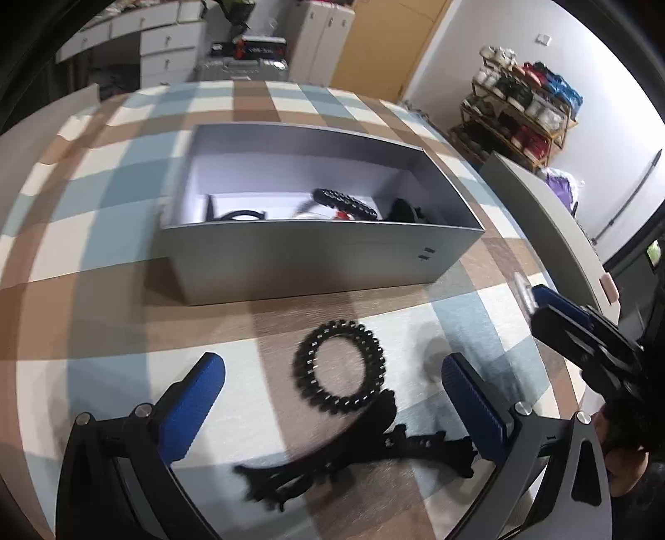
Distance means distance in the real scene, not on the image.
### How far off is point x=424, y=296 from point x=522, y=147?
~142.2 centimeters

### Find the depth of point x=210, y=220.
~11.7 centimeters

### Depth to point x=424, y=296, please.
~18.8 centimeters

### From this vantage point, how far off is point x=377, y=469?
~11.2 centimeters

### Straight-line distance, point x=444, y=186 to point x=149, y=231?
~22.3 centimeters

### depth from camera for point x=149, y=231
~14.6 centimeters

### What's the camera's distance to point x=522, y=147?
~94.4 centimeters

